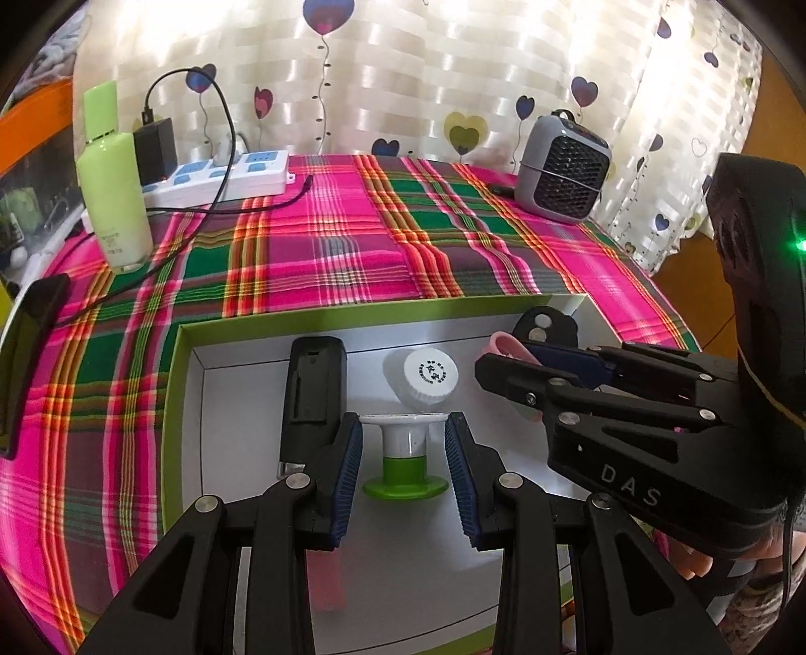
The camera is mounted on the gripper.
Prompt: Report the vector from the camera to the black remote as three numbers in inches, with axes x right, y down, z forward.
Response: (-1.4, 0.7, 4.8)

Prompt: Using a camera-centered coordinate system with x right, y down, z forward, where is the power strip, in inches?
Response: (-5.3, -6.0, 9.5)

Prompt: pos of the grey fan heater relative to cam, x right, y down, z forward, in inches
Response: (7.2, -7.8, 11.0)

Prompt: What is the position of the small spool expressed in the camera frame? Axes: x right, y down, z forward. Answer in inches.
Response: (0.1, 1.6, 4.1)

